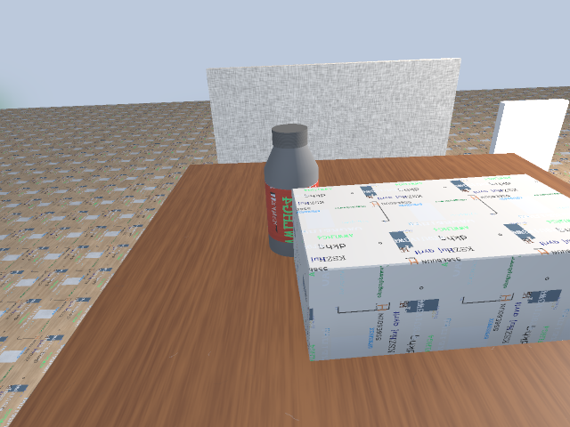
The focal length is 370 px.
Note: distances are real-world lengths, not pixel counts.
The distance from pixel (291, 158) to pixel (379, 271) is 5.2 inches.
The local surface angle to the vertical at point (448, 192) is 90 deg.
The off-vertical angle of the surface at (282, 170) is 26 deg.
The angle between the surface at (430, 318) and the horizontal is 90 deg.
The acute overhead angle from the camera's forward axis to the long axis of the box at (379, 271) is 87 deg.
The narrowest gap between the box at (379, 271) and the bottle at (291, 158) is 0.2 inches.
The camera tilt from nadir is 63 deg.
